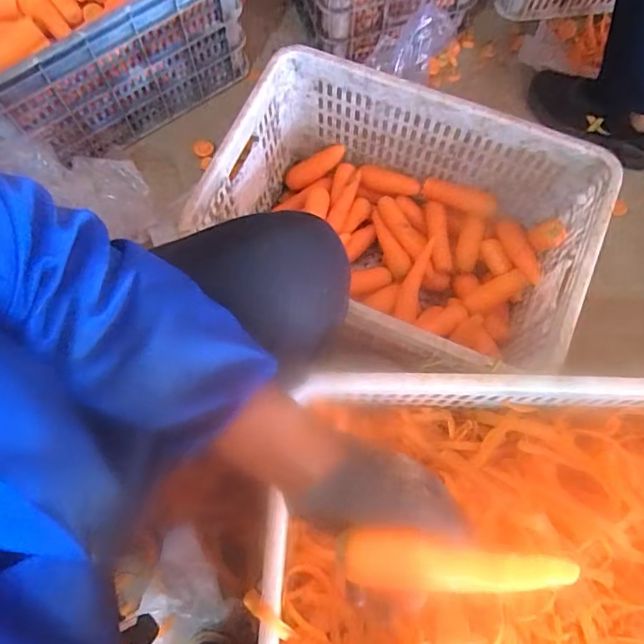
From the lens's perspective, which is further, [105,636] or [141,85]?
[141,85]

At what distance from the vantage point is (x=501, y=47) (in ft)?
3.510

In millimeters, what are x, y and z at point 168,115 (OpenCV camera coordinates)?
(-312, -421, 1016)

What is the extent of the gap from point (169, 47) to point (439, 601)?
3.161 feet

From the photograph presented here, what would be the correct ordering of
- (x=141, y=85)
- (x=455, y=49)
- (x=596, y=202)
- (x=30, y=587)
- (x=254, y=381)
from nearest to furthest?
(x=30, y=587) → (x=254, y=381) → (x=596, y=202) → (x=141, y=85) → (x=455, y=49)

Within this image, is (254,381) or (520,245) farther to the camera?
(520,245)

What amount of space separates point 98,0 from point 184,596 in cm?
99.3

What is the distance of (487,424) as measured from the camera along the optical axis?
2.176 feet

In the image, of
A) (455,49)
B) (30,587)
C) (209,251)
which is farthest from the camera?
(455,49)

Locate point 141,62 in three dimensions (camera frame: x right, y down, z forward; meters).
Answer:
(-0.323, -0.463, 0.892)

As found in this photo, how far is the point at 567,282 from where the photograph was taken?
673 mm

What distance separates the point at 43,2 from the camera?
0.853 metres

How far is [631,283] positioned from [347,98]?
64.2 cm

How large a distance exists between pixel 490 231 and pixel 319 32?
1.715ft

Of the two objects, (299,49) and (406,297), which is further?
(406,297)

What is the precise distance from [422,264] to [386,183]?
164mm

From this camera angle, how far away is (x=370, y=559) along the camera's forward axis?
333 millimetres

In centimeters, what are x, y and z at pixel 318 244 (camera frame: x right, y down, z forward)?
(-0.3, -6.8, 44.1)

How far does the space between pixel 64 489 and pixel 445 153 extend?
0.731 meters

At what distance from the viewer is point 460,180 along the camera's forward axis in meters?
0.846

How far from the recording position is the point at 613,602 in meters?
0.582

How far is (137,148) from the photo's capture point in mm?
1003

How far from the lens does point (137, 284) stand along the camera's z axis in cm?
34.5
